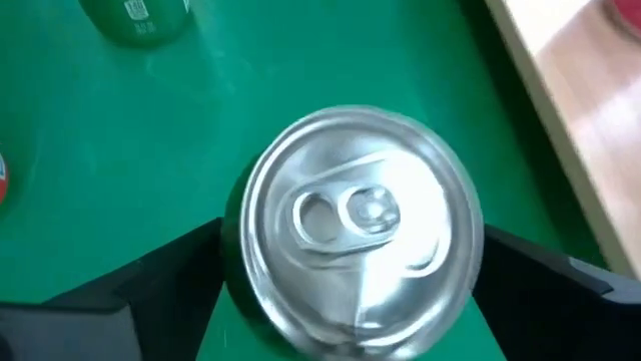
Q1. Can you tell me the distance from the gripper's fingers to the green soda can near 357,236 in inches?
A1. 1.5 in

